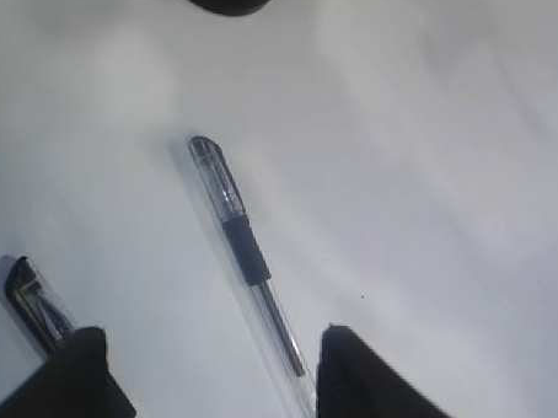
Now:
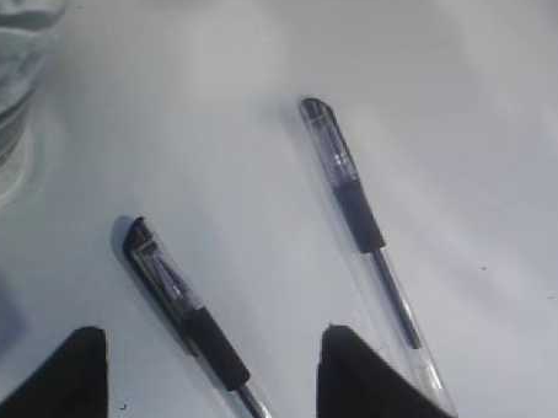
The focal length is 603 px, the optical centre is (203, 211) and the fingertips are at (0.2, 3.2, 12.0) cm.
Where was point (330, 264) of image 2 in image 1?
[218, 298]
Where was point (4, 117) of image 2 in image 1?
out of view
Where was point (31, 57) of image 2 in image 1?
out of view
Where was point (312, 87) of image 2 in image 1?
[200, 124]
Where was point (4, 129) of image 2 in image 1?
out of view
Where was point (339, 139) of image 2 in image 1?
[227, 176]
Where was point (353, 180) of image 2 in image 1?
[240, 215]
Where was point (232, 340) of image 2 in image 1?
[116, 376]
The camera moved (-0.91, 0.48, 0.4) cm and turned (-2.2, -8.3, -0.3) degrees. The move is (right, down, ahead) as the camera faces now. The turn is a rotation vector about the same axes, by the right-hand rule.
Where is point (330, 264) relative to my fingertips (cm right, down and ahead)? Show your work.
In image 1: (218, 298)
Lens distortion: small
With the camera's turn undone = (218, 298) rotated by (2.2, 8.3, 0.3) degrees = (306, 276)
Parallax in x = 306 - 330 = -24 px
Pixels from centre = 306 - 203 = 103 px
Depth = (focal length · move right - pixels from centre · move ahead) / parallax = (603 · (-0.91) - 103 · 0.4) / (-24) = (-548.73 - 41.2) / (-24) = -589.93 / (-24) = 24.6 cm
Right of the camera = (x - centre x) · depth / focal length = (330 - 203) · 24.6 / 603 = 5.2 cm
Down from the camera = (y - centre y) · depth / focal length = (264 - 211) · 24.6 / 603 = 2.2 cm
Offset = (right, down, depth) - fingertips = (5.2, 2.2, 24.6) - (0.2, 3.2, 12.0) = (5.0, -1.0, 12.6) cm
Is that point where the fingertips would close? no
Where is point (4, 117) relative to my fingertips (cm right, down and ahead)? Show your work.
In image 1: out of view, so can't triangulate
Estimated depth ≈ 12.9 cm
Right of the camera = (x - centre x) · depth / focal length = (4 - 203) · 12.9 / 603 = -4.3 cm
Down from the camera = (y - centre y) · depth / focal length = (117 - 211) · 12.9 / 603 = -2.0 cm
Offset = (right, down, depth) - fingertips = (-4.3, -2.0, 12.9) - (0.2, 3.2, 12.0) = (-4.5, -5.2, 0.9) cm
Is that point where the fingertips would close? no
